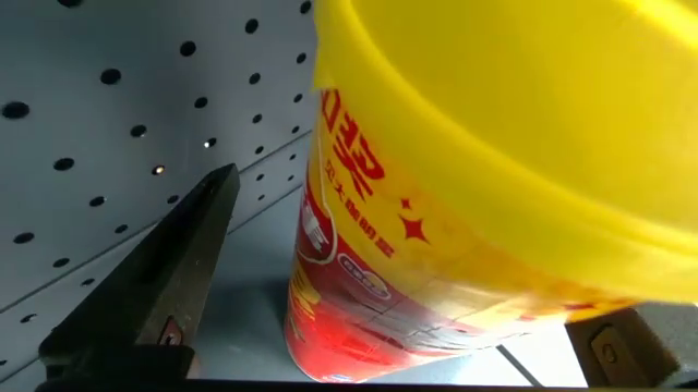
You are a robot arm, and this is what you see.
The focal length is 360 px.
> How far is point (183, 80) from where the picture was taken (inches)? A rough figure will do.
5 inches or so.
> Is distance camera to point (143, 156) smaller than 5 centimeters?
No.
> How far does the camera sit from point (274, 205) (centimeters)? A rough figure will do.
Somewhere near 23 centimeters.
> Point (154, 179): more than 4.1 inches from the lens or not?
Yes.
